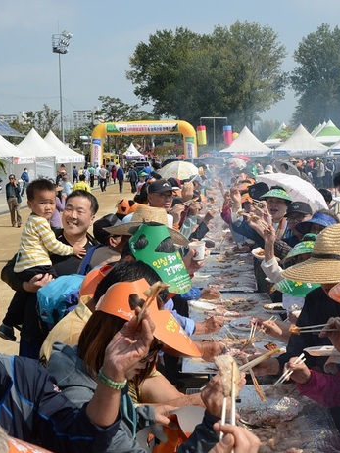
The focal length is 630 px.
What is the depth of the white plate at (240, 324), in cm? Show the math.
Opposite edges: (229, 324), (251, 324)
Real span: about 16.0 cm
Span in pixels = 251 - 229 = 22 px
Distance from the camera = focal length * real span / span in pixels = 630 * 16.0 / 22 = 458.2 cm
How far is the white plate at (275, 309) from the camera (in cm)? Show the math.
Opposite edges: (263, 308), (285, 308)
Real span: about 18.2 cm
Span in pixels = 285 - 263 = 22 px
Distance from the camera = focal length * real span / span in pixels = 630 * 18.2 / 22 = 521.2 cm
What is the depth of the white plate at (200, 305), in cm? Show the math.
Opposite edges: (188, 303), (216, 307)
Real span: about 24.0 cm
Span in pixels = sqrt((216 - 188)^2 + (307 - 303)^2) = 28 px
Distance from the camera = focal length * real span / span in pixels = 630 * 24.0 / 28 = 540.0 cm
